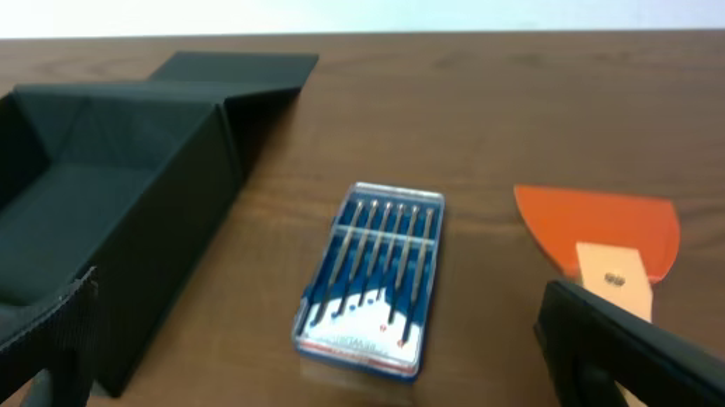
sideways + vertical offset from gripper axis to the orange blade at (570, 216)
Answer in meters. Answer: Move 0.166 metres right and 0.092 metres down.
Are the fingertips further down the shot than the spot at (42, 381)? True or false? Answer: False.
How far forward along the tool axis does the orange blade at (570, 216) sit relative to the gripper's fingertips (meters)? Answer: That'd be 0.185 metres.
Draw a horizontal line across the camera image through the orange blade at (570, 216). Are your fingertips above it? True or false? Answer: False.
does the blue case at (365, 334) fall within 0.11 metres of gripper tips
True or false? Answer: False
